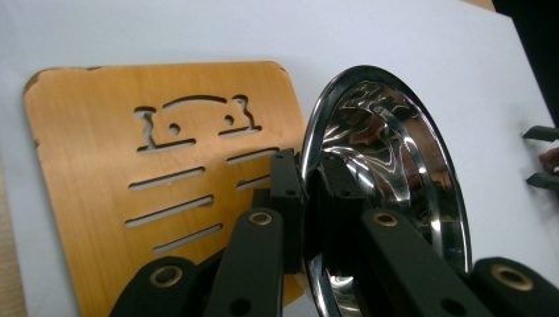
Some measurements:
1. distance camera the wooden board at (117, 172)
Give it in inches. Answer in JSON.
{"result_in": 5.0}
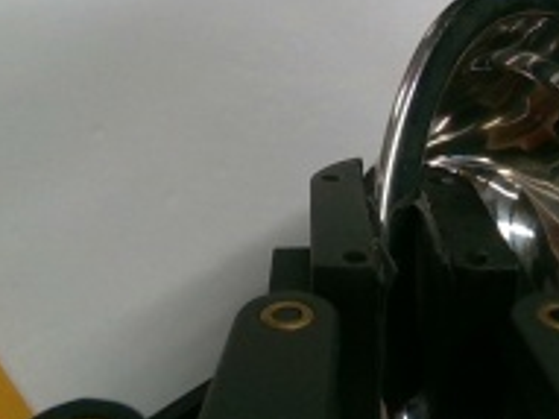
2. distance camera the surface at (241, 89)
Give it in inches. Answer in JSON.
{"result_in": 7.6}
